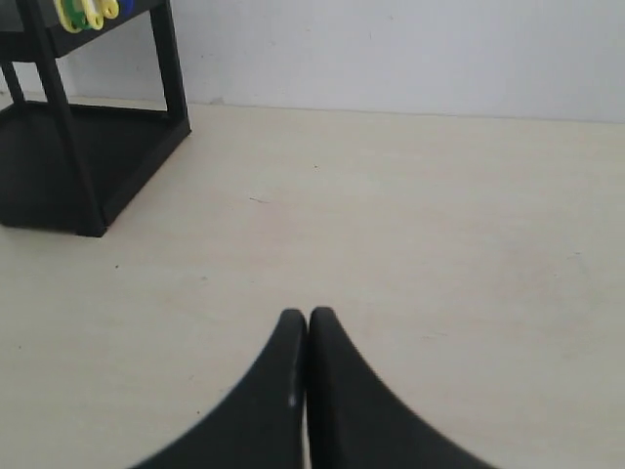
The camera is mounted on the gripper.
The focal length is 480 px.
From where the picture was taken, the rack located at (78, 148) is about 0.405 meters away.
From where the picture was taken, pixel (278, 441) is about 0.065 meters away.
From where the picture was taken, pixel (215, 178) is about 0.534 meters away.
